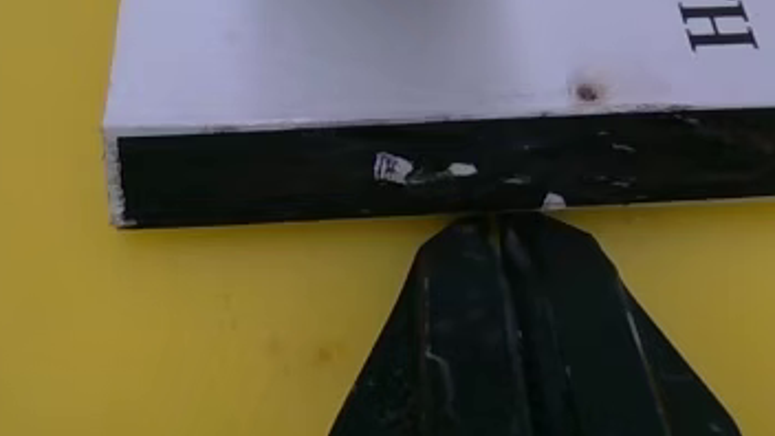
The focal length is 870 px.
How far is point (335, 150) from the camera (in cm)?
9.5
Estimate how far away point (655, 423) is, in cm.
6.4
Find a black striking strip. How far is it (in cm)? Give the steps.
Position in the image: (668, 166)
Endpoints: (472, 120), (476, 210)
Span in the image = sqrt((476 - 472)^2 + (210 - 120)^2) = 90 px
Actual span ≈ 1.0 cm
Depth = focal length * actual span / span in the image = 870 * 1.0 / 90 = 9.7 cm
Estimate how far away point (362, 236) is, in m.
0.097
